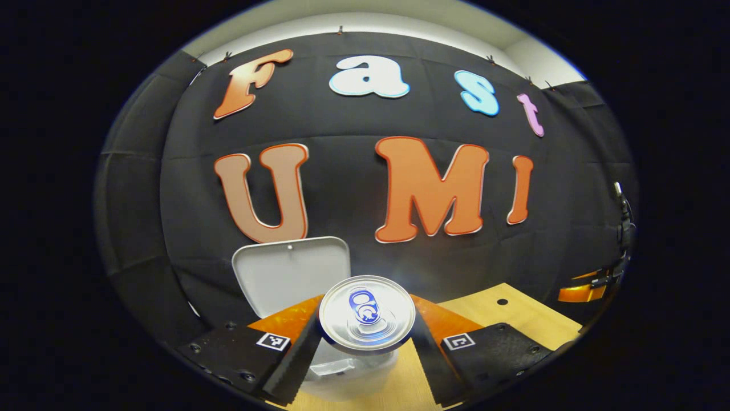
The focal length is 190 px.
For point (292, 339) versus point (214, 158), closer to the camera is point (292, 339).
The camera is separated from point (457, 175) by 469 millimeters.
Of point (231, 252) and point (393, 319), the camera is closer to point (393, 319).
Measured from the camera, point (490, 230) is 554 millimeters away.
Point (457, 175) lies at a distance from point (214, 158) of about 728 millimeters.
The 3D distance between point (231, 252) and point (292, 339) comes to 572 millimeters.
